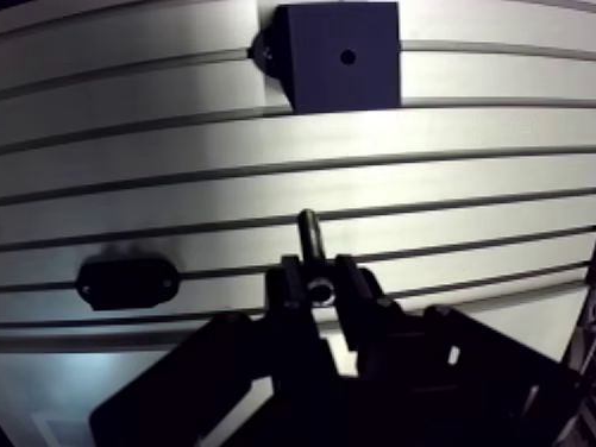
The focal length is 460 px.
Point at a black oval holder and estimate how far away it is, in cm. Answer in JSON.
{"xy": [129, 282], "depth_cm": 42.5}
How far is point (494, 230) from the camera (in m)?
0.417
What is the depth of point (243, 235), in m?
0.418
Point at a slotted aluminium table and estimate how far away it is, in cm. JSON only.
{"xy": [471, 155], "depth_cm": 38.4}
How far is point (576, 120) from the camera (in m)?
0.359
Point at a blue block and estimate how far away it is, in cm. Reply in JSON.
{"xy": [312, 73], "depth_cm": 28.2}
